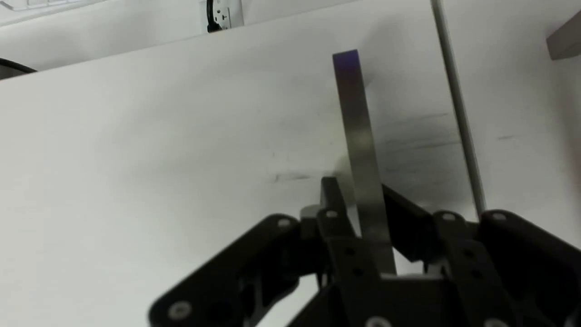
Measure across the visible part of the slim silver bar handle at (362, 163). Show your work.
Actual size ~ 1.2 cm
Edges: (350, 165), (376, 161)
Size in the image = sqrt((376 - 350)**2 + (165 - 161)**2) = 26 px
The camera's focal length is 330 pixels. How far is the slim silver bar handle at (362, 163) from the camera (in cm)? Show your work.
Distance from the camera = focal length * actual size / size in the image = 330 * 1.2 / 26 = 15.2 cm
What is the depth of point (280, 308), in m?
0.183
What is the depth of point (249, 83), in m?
0.198
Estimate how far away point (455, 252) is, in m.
0.097
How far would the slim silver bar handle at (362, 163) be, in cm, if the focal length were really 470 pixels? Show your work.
Distance from the camera = focal length * actual size / size in the image = 470 * 1.2 / 26 = 21.7 cm
